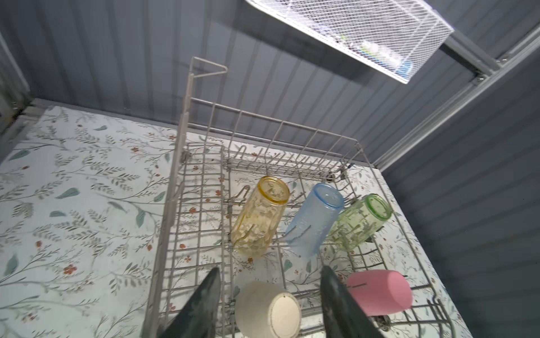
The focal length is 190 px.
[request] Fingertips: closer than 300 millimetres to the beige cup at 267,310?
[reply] yes
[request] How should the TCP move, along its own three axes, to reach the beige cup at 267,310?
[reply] left: 3 millimetres; down: 175 millimetres; forward: 78 millimetres
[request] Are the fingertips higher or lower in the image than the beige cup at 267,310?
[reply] higher
